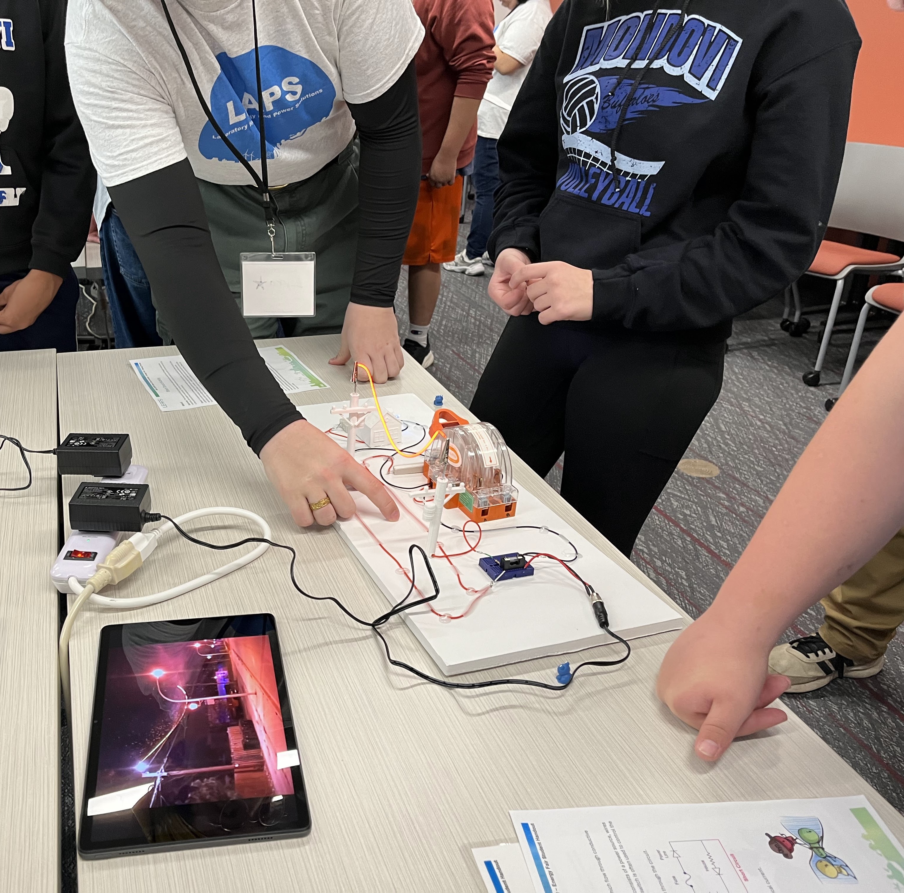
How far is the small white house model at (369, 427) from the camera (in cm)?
109.3
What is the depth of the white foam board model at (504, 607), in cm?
80.7
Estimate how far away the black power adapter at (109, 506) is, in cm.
85.4
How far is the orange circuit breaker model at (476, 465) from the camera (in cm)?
94.3
